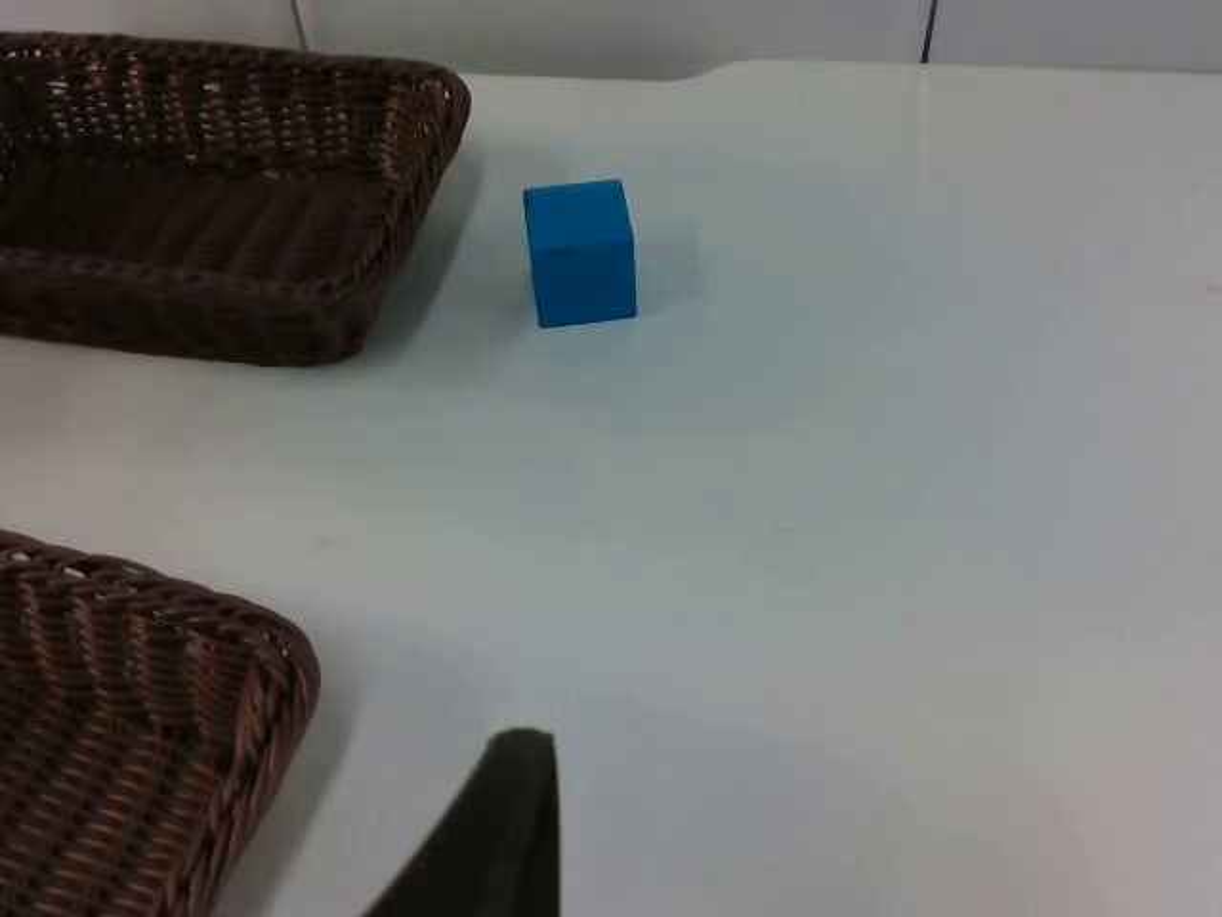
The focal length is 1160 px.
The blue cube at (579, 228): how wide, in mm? about 48 millimetres
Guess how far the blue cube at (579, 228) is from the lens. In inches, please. about 21.8 inches
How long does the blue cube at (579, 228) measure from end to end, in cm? about 6.8 centimetres
